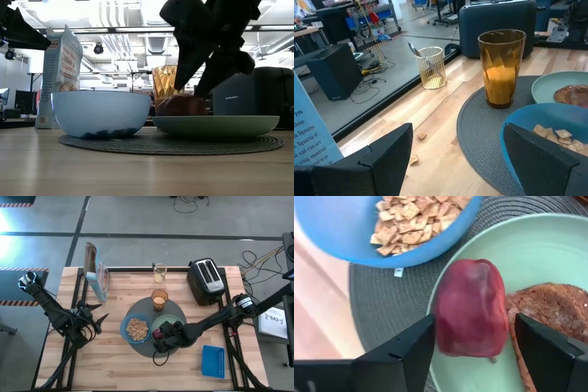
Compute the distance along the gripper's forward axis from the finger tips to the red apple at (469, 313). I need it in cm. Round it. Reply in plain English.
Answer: The red apple at (469, 313) is 1 cm ahead.
